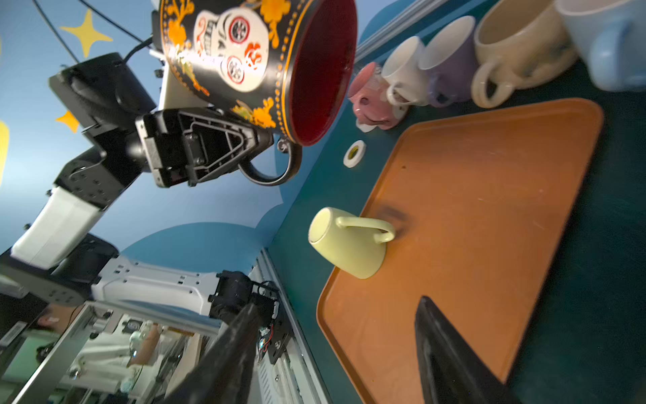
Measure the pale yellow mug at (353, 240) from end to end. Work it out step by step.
Physical size ≈ 12.2 cm
Edges: (312, 220), (385, 256)
Size in pixels = √((385 - 312)² + (256 - 220)²) = 81 px
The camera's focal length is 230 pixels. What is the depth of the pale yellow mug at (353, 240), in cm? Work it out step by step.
Distance from the camera = focal length × physical size / size in pixels = 230 × 12.2 / 81 = 34.6 cm
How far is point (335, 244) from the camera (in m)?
0.32
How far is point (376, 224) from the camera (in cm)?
31.8
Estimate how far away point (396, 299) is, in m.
0.30
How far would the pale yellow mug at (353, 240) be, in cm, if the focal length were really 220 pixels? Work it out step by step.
Distance from the camera = focal length × physical size / size in pixels = 220 × 12.2 / 81 = 33.1 cm
